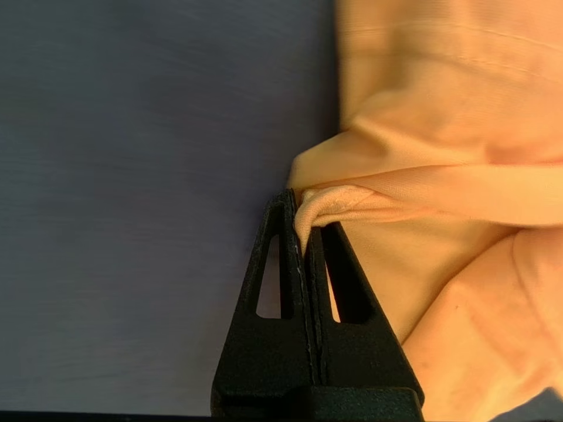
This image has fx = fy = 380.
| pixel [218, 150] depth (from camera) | 5.0 inches |
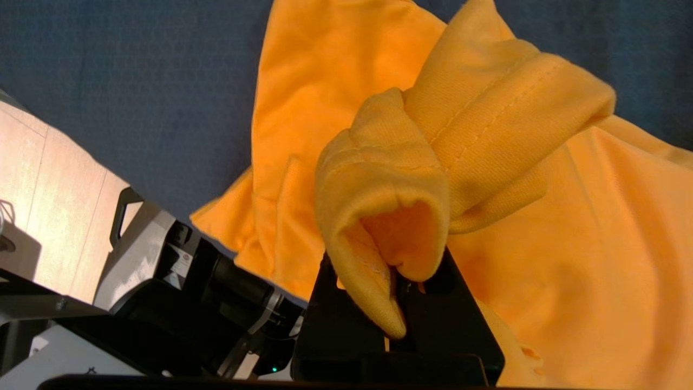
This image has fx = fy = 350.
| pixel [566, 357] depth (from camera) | 5.9 inches |
